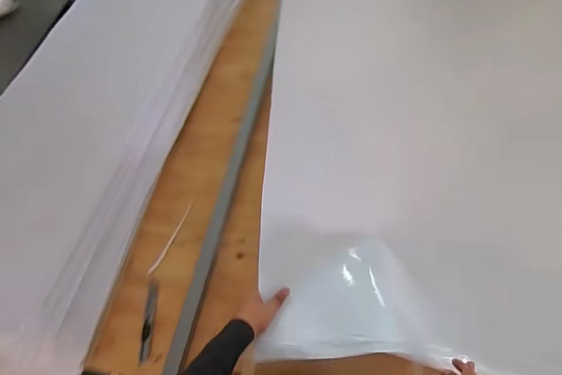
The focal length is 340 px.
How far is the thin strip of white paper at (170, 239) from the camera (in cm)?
77.3
